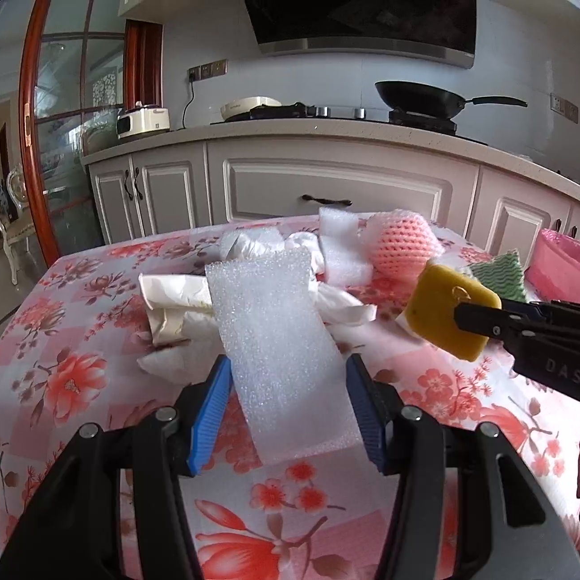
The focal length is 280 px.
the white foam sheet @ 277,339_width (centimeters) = 5.0
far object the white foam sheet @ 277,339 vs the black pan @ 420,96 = black pan
